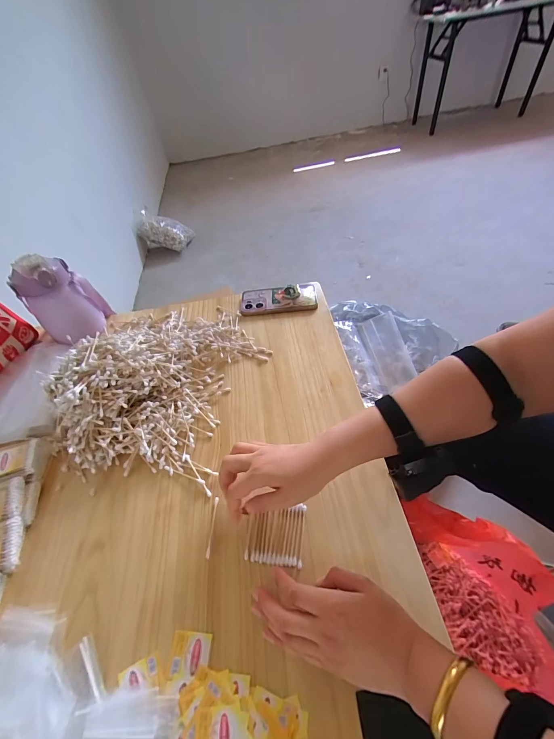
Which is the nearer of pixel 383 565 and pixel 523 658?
pixel 383 565

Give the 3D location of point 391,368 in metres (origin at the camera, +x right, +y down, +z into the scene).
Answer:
(0.371, -0.002, 1.022)

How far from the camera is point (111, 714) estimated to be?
0.983 ft

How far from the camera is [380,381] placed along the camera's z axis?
1021 mm

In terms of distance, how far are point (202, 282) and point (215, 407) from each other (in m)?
1.36

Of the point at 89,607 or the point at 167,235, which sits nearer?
the point at 89,607

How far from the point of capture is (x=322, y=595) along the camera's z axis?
0.31 meters

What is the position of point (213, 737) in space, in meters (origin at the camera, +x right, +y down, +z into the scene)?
(-0.058, 0.336, 0.289)

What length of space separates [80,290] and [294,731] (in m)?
0.71

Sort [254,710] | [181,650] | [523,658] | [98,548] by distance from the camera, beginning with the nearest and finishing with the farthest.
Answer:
[254,710] < [181,650] < [98,548] < [523,658]

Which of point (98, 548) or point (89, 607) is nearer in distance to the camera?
point (89, 607)

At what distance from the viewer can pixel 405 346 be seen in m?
1.10

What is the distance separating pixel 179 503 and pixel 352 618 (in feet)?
0.82

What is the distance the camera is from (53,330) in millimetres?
649

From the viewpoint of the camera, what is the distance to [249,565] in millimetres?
376

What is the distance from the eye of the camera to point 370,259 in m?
1.63

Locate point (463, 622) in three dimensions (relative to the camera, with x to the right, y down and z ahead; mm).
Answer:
(361, 491, 614)

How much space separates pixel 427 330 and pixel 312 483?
0.89 m

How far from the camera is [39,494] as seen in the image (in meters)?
0.46

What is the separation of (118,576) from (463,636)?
643 mm

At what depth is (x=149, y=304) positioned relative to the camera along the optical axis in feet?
5.36

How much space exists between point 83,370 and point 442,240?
71.11 inches

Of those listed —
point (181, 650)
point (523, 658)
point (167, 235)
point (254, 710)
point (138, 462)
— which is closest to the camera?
point (254, 710)
